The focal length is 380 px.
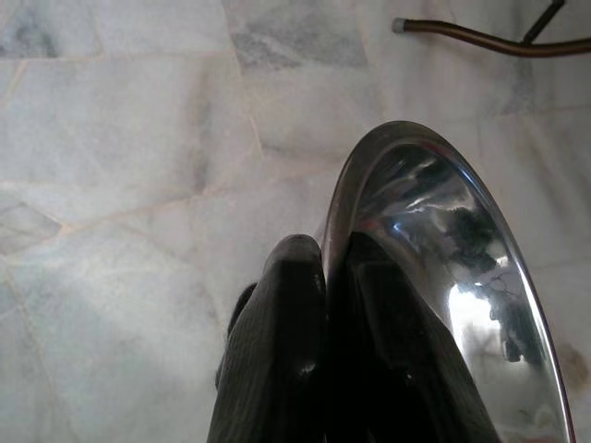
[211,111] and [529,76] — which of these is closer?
[211,111]

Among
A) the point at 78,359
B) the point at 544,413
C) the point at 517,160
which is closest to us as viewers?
the point at 544,413

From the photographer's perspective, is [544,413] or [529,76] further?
[529,76]

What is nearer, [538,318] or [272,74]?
[538,318]

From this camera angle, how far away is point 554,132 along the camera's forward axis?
0.827 m

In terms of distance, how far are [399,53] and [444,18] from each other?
145mm

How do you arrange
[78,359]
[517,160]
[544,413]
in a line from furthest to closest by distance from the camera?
1. [517,160]
2. [78,359]
3. [544,413]

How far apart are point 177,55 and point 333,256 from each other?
712 millimetres

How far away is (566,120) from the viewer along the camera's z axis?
832 mm

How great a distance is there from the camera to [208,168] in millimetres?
670

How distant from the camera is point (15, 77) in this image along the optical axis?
2.092 ft

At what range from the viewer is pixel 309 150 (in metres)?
0.703

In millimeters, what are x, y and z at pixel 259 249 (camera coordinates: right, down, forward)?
(-70, 50, 670)

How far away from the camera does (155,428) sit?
2.014 feet

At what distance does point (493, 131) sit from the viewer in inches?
31.87

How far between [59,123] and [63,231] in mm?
188

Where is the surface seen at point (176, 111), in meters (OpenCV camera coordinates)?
(-0.221, -0.200, 0.672)

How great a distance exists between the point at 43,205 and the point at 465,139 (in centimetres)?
82.0

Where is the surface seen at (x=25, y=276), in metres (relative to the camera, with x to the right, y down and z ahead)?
(-0.448, 0.089, 0.607)

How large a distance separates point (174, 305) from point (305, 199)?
295 mm

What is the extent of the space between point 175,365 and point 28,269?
11.38 inches

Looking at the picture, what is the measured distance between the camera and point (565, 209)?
823 mm

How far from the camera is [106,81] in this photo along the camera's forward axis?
2.162 ft
